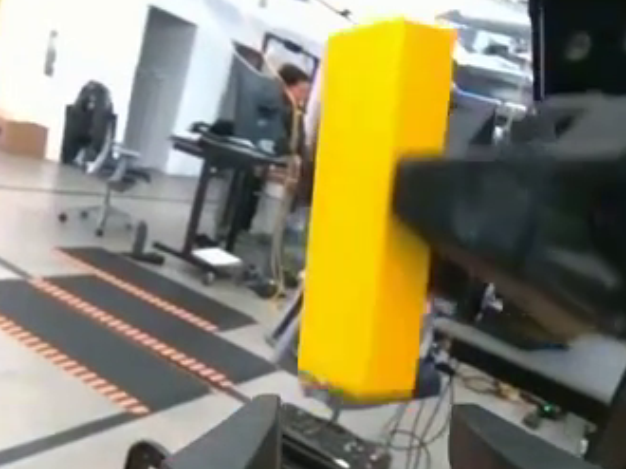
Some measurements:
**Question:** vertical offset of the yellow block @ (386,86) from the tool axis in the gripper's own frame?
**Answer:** Go 2.3 inches up.

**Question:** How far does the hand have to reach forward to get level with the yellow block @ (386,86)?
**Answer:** Estimated 1.3 inches.

